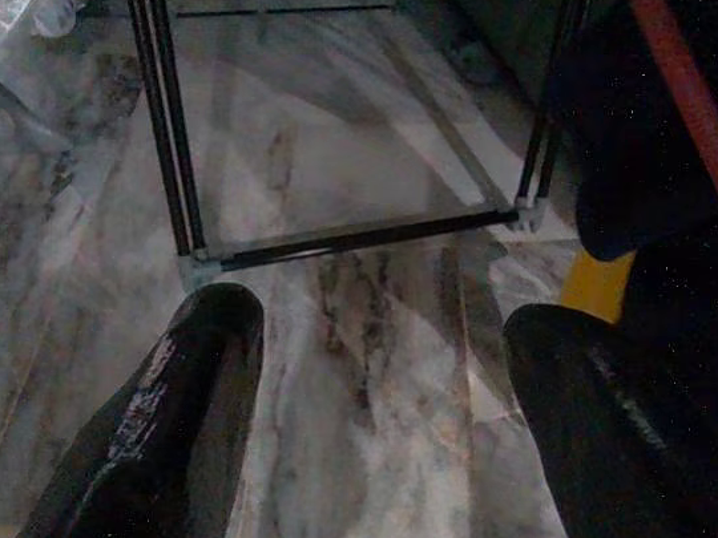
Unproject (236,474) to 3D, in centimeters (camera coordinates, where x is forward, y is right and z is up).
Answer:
(8.4, -1.9, -3.3)

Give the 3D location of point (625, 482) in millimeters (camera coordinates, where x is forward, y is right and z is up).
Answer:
(64, 32, -26)

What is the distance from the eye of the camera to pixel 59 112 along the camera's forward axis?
91.0 cm

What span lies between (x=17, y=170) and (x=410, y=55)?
0.768 meters

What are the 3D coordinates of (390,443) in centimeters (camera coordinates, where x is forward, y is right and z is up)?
(69.7, 4.1, -22.7)

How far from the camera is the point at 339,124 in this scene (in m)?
0.996

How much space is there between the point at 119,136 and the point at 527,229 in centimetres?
70.6

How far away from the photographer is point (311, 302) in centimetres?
79.4

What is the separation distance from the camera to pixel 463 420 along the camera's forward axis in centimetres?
73.1

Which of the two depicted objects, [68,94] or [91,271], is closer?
[91,271]

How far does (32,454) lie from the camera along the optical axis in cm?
62.1

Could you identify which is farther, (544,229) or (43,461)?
(544,229)

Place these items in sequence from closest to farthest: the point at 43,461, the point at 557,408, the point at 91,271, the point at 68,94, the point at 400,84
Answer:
the point at 557,408 → the point at 43,461 → the point at 91,271 → the point at 68,94 → the point at 400,84

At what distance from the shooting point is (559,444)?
81 millimetres

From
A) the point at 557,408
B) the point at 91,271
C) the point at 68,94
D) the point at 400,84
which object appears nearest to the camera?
the point at 557,408

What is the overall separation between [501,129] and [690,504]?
108.9cm

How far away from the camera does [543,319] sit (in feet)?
0.289

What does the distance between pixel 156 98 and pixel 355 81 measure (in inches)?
21.39

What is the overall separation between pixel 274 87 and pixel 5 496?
77.1 cm

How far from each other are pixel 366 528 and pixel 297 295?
0.331 metres

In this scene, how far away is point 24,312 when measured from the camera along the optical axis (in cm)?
71.5

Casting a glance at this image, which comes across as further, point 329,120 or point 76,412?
point 329,120

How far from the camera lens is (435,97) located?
1.089m
